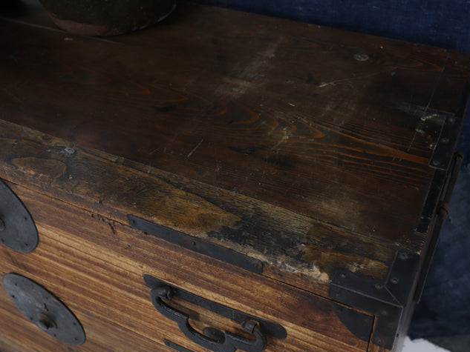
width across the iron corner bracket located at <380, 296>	7.1 cm
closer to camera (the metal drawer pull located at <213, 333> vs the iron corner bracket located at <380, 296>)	the iron corner bracket
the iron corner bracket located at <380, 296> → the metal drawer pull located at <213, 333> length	20.2 cm
